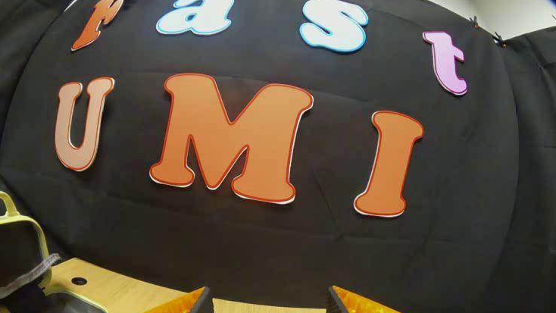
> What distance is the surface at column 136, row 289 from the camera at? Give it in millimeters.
520mm.
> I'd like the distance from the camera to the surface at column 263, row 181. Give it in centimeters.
Depth: 55.0cm.
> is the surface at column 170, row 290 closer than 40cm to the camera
no
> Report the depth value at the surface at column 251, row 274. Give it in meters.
Roughly 0.571m from the viewpoint.
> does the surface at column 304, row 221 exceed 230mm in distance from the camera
yes
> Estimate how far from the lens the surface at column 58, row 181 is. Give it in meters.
Around 0.522m.
